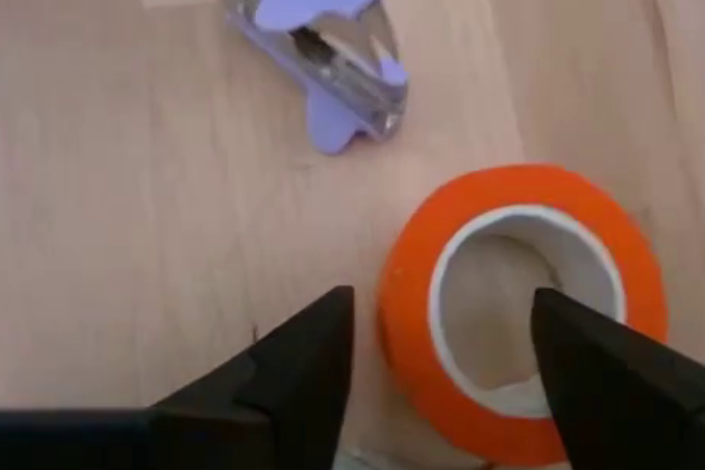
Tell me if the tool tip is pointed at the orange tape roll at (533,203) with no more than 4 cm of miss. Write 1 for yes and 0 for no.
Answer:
1
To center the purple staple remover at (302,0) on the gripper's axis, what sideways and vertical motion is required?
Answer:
left 29 mm and up 62 mm
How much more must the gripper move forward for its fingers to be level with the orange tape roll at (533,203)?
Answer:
approx. 6 mm
